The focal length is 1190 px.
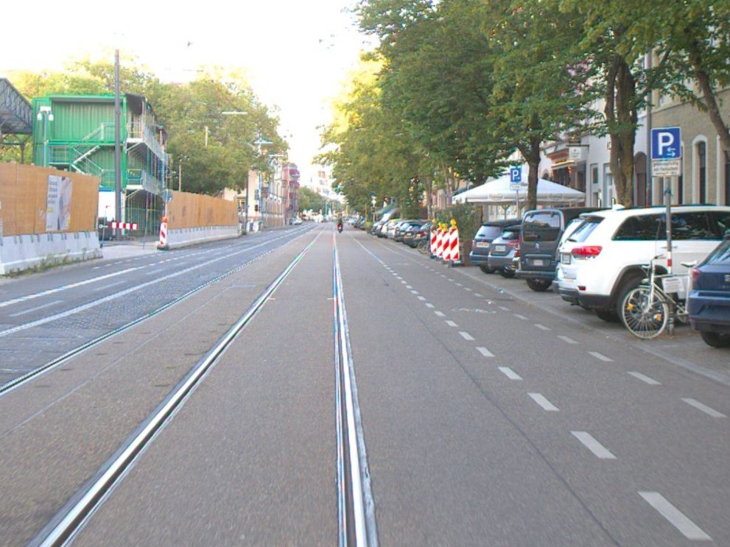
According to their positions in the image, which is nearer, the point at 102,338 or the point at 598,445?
the point at 598,445

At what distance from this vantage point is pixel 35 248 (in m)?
36.3

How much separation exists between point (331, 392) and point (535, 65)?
16.9 m

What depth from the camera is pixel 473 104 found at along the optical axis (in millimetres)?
44470

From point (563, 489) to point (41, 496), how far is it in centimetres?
298

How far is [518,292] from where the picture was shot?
86.6ft

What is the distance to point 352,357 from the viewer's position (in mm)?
13112

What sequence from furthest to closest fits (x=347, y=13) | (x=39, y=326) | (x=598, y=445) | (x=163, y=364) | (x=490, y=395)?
(x=347, y=13)
(x=39, y=326)
(x=163, y=364)
(x=490, y=395)
(x=598, y=445)

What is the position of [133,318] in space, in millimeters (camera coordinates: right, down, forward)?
(-3586, 665, 18475)

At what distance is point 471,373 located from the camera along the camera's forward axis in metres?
12.1

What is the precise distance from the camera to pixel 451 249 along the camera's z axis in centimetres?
4013

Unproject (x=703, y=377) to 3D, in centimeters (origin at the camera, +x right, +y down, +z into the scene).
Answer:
(353, 103, 1249)

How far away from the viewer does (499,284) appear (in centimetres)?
2928

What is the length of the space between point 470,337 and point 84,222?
1184 inches

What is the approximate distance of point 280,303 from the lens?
21.7 metres

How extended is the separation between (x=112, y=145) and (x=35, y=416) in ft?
219

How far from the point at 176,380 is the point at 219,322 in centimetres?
644

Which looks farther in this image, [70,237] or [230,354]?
[70,237]

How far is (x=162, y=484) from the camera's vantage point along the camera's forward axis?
278 inches

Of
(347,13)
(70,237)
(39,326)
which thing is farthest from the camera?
(70,237)

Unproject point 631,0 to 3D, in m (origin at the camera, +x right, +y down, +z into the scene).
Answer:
(3.84, -3.75, 17.01)

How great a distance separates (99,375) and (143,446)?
372 cm
